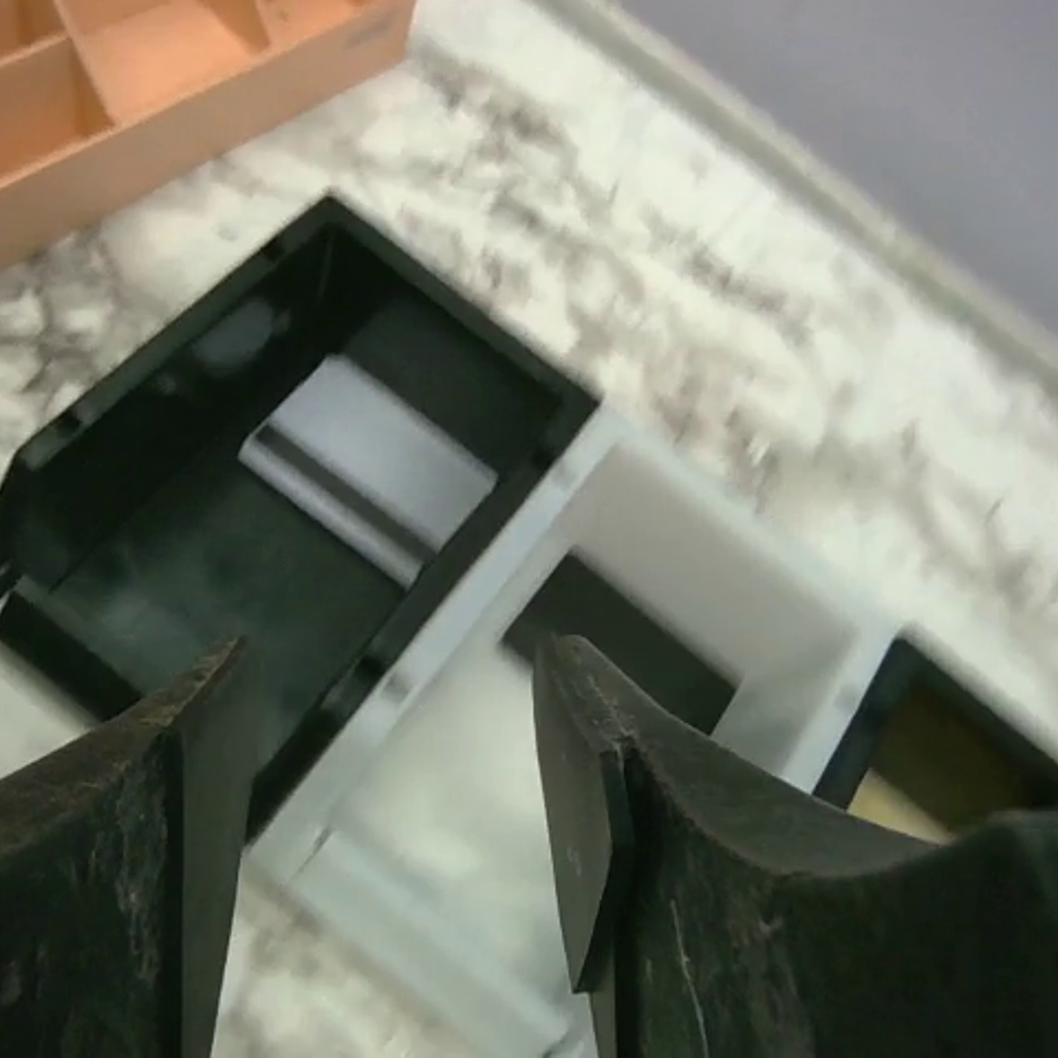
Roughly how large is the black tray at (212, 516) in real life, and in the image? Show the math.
Real size ≈ 17.8 cm
Edge pixels: (84, 709), (431, 276)
Size in the image = √((431 − 84)² + (709 − 276)²) = 555 px
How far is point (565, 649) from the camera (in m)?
0.136
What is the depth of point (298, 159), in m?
0.429
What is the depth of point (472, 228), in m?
0.435
